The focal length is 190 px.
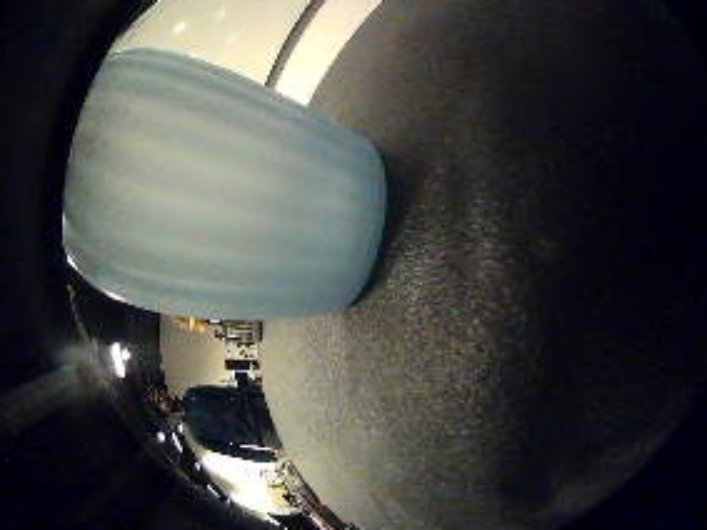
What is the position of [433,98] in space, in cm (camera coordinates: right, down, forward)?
(2.7, -6.1, 4.8)

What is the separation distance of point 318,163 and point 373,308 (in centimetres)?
5.2

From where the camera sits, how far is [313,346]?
12.2cm

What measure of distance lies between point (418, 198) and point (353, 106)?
117 mm

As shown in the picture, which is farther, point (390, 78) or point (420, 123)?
point (390, 78)

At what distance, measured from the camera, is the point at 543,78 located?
0.015 m

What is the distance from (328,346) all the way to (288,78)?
24.61 inches

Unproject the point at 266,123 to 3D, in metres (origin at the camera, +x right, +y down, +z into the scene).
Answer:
(-0.025, -0.033, 0.038)

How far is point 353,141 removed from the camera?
0.060 meters

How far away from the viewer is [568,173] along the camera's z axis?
0.018 metres

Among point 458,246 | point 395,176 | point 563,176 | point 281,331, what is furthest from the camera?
point 281,331

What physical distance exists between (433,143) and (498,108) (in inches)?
0.93

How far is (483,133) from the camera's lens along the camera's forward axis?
34 millimetres

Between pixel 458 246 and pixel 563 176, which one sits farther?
pixel 458 246

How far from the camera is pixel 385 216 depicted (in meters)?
0.067

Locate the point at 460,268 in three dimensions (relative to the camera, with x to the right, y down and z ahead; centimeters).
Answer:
(2.5, 0.2, 4.1)

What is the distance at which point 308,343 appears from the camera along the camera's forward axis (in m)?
0.131

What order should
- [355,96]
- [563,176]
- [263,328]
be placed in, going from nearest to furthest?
1. [563,176]
2. [355,96]
3. [263,328]

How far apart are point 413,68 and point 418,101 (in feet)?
0.100

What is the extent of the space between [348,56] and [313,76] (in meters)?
0.276

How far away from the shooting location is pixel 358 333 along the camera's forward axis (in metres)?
0.078

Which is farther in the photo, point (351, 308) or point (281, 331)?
point (281, 331)

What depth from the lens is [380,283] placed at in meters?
0.067
